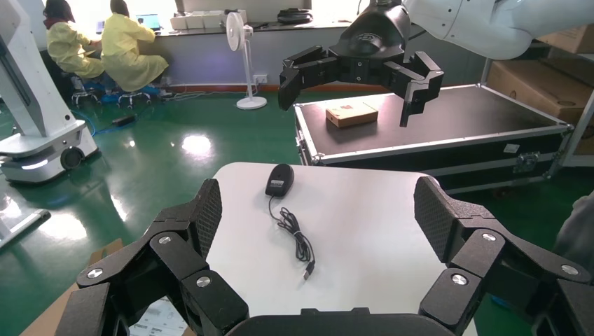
Query: Which way does the box at pixel (572, 40) have to go in the picture to reach the mouse? Up or down?
Options: up | down
Result: down
Query: Would a person carrying the mouse over to the box at pixel (572, 40) have to move it toward the right or the left side of the photo?
Options: left | right
Result: right
Query: Estimate the width of the mouse: is it below 3 inches?
Options: Yes | No
Result: Yes
Query: would the box at pixel (572, 40) travel farther from the camera or closer to it on its way to the mouse?
Options: farther | closer
Result: closer
